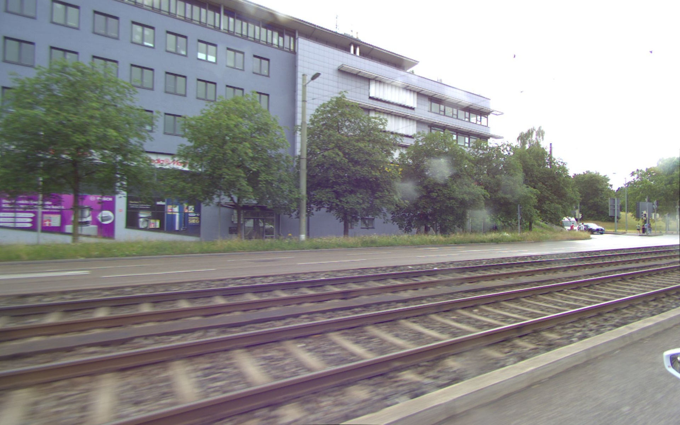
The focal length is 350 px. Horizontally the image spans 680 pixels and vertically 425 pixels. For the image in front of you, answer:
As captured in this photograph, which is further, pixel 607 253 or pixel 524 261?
pixel 607 253

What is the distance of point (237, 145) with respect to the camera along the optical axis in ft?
61.9

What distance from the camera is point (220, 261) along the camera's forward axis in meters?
13.2

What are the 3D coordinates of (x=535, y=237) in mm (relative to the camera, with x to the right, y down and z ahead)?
(18550, 2076, 33537)

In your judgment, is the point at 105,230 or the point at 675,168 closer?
the point at 105,230

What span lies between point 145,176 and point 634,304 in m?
23.6

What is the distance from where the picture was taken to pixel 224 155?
21.7 meters

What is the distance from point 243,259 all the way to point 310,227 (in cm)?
2433

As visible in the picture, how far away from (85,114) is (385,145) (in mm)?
17763

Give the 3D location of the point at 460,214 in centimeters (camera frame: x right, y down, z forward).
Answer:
(1048, -8, 3103)

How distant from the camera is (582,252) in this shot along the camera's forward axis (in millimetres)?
16904

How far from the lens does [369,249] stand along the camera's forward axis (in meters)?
18.8

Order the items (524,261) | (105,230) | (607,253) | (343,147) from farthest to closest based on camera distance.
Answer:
(105,230), (343,147), (607,253), (524,261)

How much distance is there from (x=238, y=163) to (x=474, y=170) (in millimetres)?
24882

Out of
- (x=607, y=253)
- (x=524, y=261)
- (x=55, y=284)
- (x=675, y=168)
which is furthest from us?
(x=675, y=168)

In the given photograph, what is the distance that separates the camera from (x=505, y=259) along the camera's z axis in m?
13.0

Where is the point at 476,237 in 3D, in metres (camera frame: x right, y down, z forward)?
(11.05, 1.76, 28.76)

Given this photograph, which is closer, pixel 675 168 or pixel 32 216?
pixel 32 216

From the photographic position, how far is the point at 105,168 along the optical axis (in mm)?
17868

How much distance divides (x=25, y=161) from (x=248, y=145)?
36.9 ft

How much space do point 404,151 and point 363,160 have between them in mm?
11123

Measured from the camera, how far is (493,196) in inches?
1357

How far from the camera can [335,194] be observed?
2596 cm
